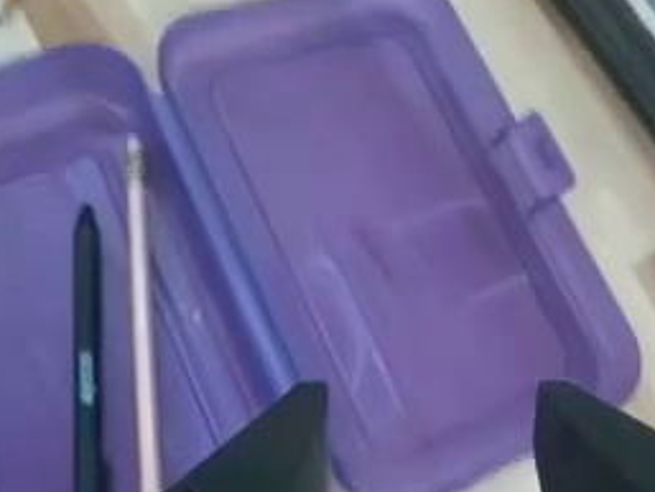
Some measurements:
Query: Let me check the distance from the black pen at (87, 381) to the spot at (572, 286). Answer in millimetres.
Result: 201 millimetres
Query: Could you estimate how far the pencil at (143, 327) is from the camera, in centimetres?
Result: 32.4 centimetres
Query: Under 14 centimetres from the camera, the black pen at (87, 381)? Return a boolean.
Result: False
